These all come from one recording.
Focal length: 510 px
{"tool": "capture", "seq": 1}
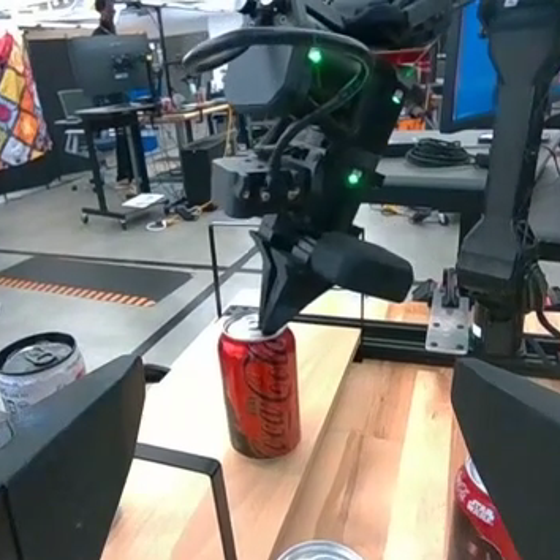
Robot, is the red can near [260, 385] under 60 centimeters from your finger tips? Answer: Yes
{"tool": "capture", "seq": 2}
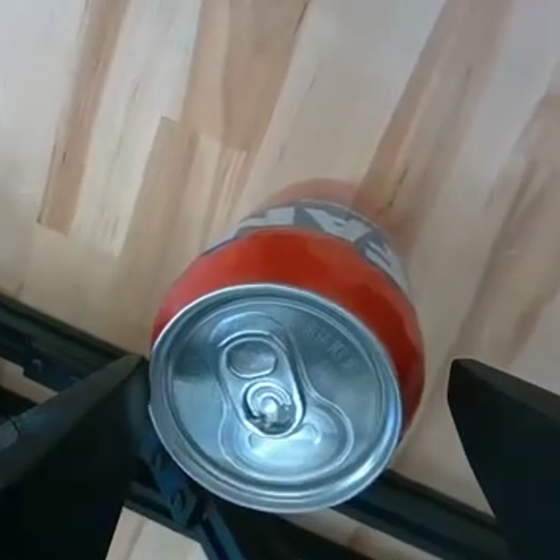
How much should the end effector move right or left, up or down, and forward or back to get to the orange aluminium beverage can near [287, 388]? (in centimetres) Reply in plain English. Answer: Looks like 0.3 centimeters left, 0.1 centimeters down and 0.3 centimeters back.
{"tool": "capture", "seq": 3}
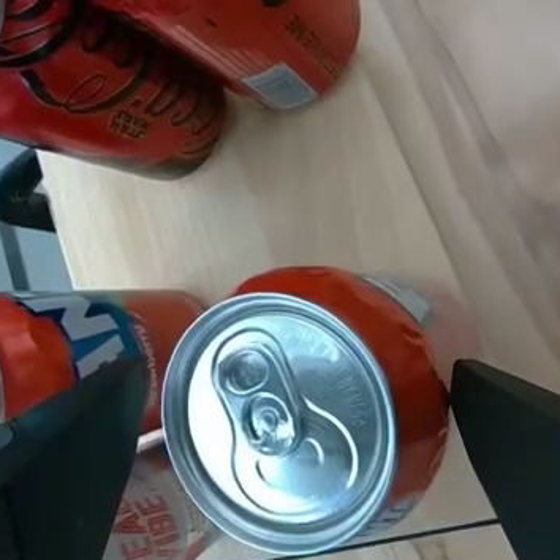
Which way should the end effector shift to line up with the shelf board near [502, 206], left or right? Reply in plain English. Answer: Right.
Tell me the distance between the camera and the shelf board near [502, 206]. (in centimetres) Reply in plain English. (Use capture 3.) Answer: The depth is 23.5 centimeters.
